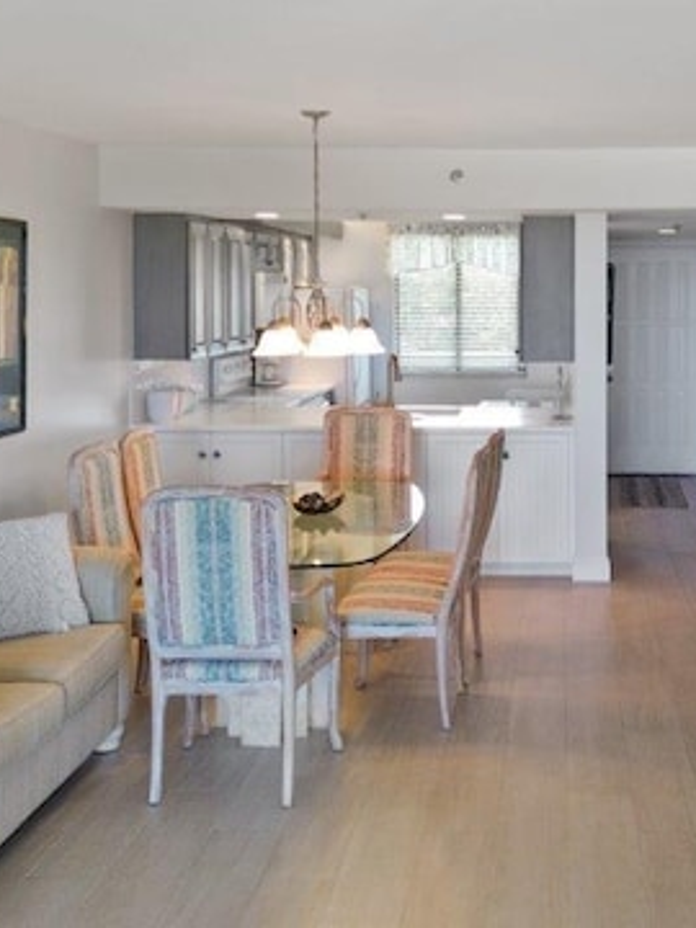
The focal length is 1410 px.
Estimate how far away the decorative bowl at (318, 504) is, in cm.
575.4
